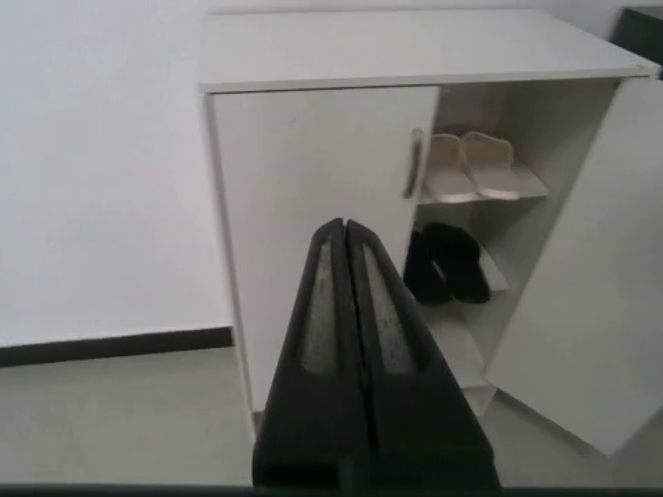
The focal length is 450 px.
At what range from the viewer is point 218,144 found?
0.431 m

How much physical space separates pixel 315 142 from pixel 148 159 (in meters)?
0.379

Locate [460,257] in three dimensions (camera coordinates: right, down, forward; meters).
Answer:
(0.224, 0.016, 0.805)

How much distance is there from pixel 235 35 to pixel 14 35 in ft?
1.030

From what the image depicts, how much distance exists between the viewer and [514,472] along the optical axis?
870 mm

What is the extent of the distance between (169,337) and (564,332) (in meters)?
0.763

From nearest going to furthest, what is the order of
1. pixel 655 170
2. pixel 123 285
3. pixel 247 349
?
pixel 655 170, pixel 247 349, pixel 123 285

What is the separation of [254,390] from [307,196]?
372 mm

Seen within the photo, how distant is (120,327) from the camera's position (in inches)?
37.00

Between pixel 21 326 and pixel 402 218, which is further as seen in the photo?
pixel 21 326

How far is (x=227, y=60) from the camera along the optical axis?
0.444m

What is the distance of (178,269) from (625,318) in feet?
2.417

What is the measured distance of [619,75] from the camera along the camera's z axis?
0.486 metres

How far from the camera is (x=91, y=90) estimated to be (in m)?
0.635

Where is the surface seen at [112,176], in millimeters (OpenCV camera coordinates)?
(-358, -118, 718)

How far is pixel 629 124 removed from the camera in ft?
1.698

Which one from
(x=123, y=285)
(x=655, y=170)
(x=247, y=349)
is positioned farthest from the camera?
(x=123, y=285)

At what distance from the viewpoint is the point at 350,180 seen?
19.47 inches

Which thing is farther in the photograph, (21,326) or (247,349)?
(21,326)

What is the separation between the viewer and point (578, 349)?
0.702 meters

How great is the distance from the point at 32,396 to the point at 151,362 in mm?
245

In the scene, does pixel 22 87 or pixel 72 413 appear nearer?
pixel 22 87

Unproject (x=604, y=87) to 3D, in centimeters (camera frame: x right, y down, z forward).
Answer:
(31.1, -18.4, 53.5)
